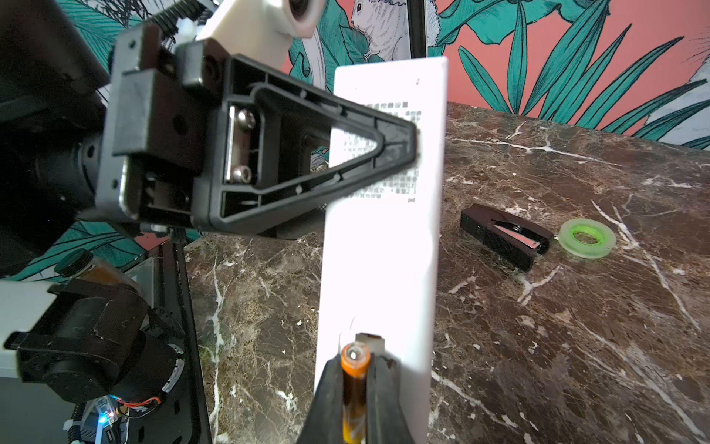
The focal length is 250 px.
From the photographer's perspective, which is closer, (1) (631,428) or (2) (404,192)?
(2) (404,192)

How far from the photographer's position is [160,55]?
0.300 ft

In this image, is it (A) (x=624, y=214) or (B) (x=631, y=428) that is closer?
(B) (x=631, y=428)

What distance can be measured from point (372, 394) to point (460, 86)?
743mm

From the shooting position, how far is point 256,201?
3.86 inches

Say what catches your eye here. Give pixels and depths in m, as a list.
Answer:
- black stapler (503, 234): 0.306 m
- battery (354, 365): 0.081 m

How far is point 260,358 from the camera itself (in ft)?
1.02

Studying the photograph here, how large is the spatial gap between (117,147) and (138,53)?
0.03 meters

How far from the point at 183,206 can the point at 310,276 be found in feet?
0.94

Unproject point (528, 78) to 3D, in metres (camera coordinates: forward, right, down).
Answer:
(0.509, 0.362, -0.291)

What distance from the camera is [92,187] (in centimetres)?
12.4

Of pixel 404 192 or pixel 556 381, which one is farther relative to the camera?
pixel 556 381

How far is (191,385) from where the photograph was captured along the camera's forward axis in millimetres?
305

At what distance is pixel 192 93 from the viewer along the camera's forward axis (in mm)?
93

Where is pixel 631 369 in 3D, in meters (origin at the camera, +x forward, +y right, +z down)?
(0.218, 0.246, 0.114)

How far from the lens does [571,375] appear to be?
22.5cm

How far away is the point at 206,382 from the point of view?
30.9 centimetres

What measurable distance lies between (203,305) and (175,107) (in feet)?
1.26
